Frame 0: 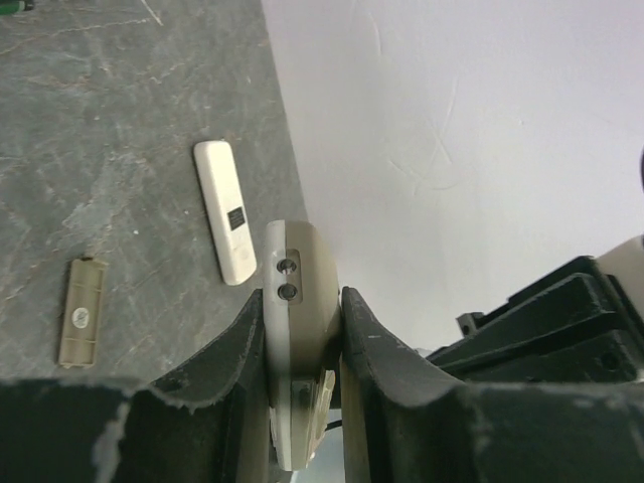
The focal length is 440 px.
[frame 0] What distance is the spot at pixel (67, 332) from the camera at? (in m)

0.221 metres

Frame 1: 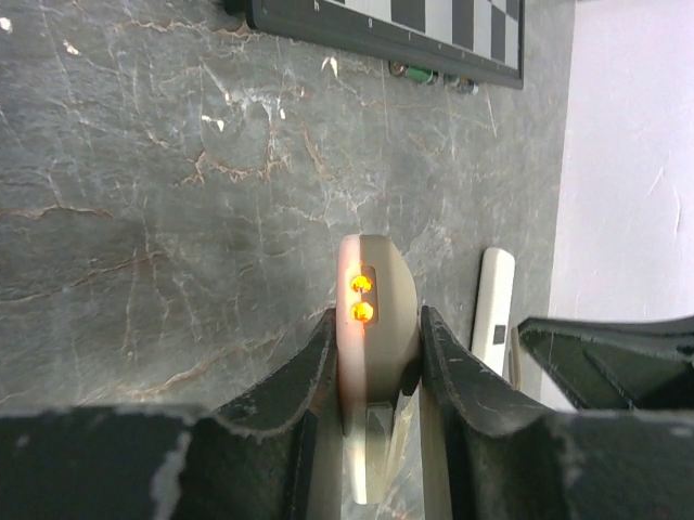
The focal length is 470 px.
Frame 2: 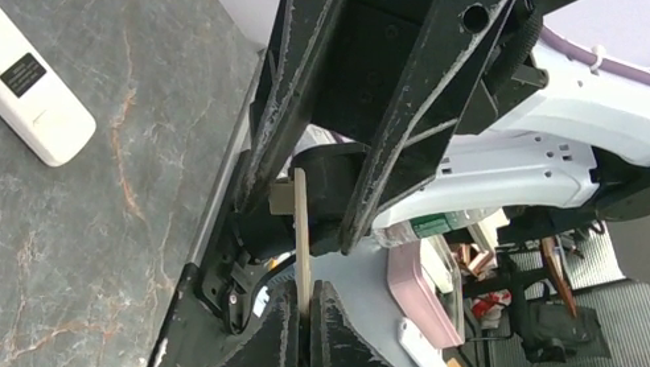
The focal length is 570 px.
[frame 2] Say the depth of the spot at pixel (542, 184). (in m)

0.477 metres

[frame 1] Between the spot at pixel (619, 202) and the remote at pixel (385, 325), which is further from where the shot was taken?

the spot at pixel (619, 202)

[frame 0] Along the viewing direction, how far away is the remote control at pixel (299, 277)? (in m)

0.116 metres

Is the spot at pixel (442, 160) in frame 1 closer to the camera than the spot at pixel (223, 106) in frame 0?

yes

